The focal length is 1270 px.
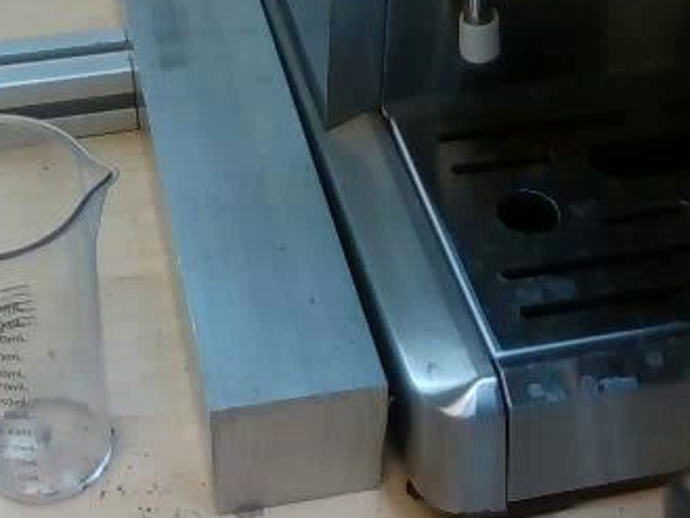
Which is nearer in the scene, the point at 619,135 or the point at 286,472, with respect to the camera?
the point at 286,472

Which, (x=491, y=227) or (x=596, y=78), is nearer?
(x=491, y=227)

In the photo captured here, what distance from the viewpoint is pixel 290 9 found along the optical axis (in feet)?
1.519

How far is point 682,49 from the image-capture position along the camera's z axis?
0.443m

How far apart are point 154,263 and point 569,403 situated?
6.63 inches

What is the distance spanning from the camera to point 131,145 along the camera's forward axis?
19.40 inches

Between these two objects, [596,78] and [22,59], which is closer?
[596,78]

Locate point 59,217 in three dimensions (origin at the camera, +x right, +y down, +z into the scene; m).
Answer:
(-0.077, -0.011, 0.343)

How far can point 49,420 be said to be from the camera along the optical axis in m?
0.349

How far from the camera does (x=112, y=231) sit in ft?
1.509

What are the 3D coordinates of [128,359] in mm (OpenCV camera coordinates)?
(-72, 33, 418)

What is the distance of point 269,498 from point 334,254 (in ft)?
0.248

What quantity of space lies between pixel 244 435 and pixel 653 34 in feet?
0.649

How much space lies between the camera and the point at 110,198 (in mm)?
473

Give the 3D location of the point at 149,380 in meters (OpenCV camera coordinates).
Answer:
(-0.064, 0.040, 0.412)

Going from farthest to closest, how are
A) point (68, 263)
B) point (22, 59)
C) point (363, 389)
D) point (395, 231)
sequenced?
point (22, 59) > point (395, 231) > point (363, 389) > point (68, 263)

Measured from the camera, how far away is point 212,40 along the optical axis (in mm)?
461

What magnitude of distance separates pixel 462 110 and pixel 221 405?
0.464 ft

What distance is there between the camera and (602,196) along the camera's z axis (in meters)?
0.401

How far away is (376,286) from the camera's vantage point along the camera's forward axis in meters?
0.375

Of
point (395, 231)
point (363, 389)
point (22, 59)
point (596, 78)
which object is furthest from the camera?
point (22, 59)

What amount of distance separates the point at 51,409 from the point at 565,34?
206mm

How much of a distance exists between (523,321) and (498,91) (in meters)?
0.101
